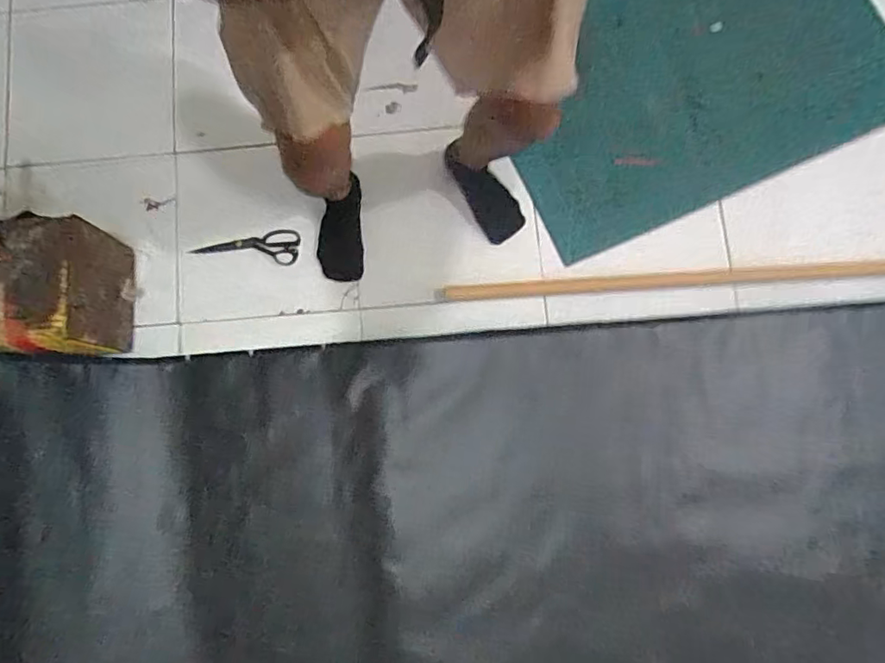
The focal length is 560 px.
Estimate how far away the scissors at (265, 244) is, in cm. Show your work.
Opposite edges: (190, 250), (298, 250)
Real size across the view ≈ 24.3 cm
Size in pixels = 298 - 190 = 108 px
Distance = focal length * real size / size in pixels = 560 * 24.3 / 108 = 126.0 cm
